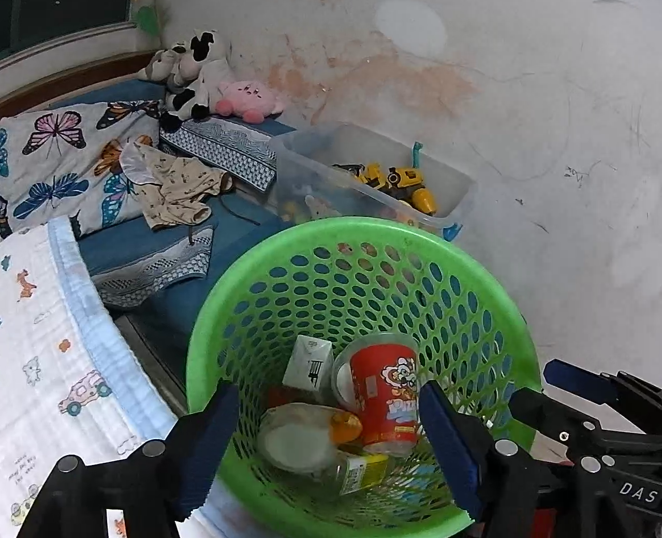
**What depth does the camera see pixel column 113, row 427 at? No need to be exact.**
6 in

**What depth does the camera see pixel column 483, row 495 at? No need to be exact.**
2 in

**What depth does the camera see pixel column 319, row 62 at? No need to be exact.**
32 in

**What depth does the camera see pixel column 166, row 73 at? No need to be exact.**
35 in

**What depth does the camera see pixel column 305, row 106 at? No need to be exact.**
36 in

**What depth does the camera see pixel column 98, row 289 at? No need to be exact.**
23 in

